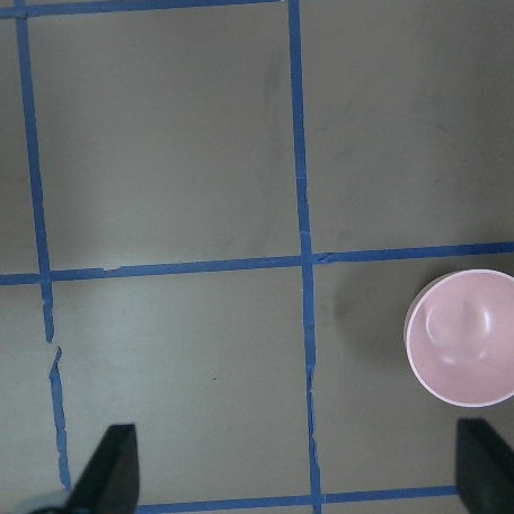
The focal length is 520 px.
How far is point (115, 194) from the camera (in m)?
0.479
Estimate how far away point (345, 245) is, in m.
0.486
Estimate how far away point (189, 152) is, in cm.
47.5
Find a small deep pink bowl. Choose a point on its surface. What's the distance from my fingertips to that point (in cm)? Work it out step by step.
Where the fingertips would meet: pixel (293, 433), depth ≈ 16.0 cm
Small deep pink bowl: pixel (476, 321), depth ≈ 49.0 cm
Forward = object depth − fingertip depth = 49.0 − 16.0 = 33.0 cm
Right of the fingertips ≈ 19.6 cm
Down from the fingertips ≈ 1.4 cm
Total distance = √(forward² + right² + down²) = √(33.0² + 19.6² + 1.4²) = 38.4 cm
